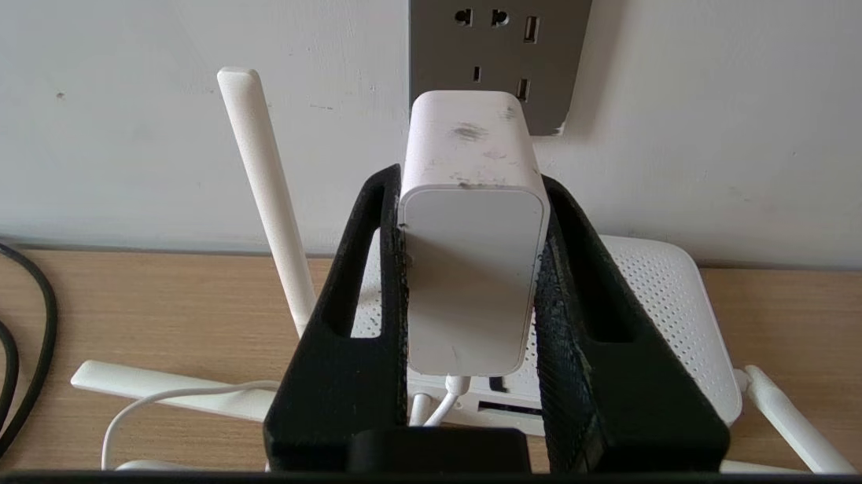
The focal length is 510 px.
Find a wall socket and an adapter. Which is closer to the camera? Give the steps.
Wall socket: pixel (502, 37), depth ≈ 24.1 cm
Adapter: pixel (472, 233), depth ≈ 10.4 cm
Depths: 10.4 < 24.1
Answer: adapter
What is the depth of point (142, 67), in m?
0.269
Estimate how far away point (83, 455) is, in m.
0.256
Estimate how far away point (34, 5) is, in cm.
25.4
